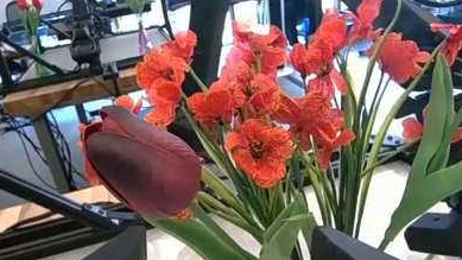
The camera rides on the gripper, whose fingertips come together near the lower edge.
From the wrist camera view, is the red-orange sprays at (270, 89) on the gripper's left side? No.
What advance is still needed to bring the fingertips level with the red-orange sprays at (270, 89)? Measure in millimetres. 103 mm.
